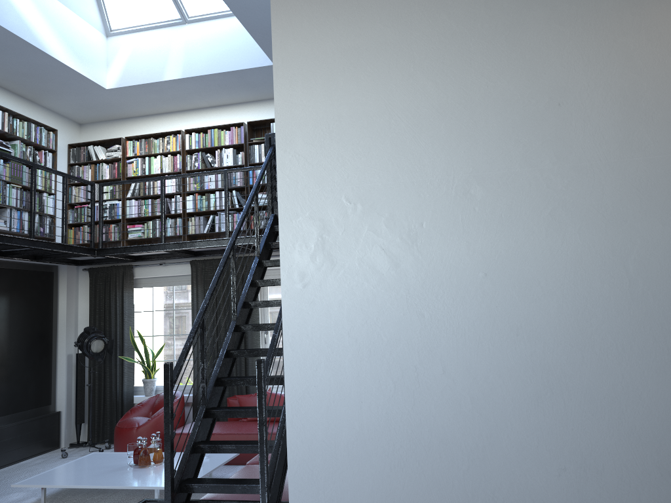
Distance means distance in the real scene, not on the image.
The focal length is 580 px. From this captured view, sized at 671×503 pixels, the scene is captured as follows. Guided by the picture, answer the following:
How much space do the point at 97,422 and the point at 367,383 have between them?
6418mm

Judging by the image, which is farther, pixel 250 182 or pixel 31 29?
pixel 250 182

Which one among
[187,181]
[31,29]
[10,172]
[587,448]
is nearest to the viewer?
[587,448]

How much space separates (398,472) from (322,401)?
45 centimetres

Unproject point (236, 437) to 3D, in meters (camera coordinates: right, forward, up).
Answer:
(-1.08, 6.35, -2.29)

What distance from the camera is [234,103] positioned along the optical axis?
317 inches

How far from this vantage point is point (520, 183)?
2.60 meters

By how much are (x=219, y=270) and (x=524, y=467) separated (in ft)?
8.05

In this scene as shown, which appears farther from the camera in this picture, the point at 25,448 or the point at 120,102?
the point at 120,102

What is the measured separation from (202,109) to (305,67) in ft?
18.4

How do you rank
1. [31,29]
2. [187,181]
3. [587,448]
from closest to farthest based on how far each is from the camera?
[587,448]
[31,29]
[187,181]

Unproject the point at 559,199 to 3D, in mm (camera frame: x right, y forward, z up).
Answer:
(984, 2552, 127)

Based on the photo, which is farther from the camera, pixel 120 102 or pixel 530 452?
pixel 120 102

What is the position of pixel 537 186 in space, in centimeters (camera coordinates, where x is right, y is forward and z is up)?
(90, 258, 19)

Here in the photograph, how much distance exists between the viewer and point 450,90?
2.72 meters

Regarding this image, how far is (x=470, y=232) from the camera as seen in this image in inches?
103

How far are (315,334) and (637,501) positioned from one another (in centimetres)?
149

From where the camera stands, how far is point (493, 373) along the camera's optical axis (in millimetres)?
2519

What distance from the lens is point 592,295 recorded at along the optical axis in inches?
97.4

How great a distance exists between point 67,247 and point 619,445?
6.08m

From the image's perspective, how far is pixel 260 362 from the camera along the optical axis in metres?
3.21

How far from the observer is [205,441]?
363 cm

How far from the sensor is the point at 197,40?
7137 mm
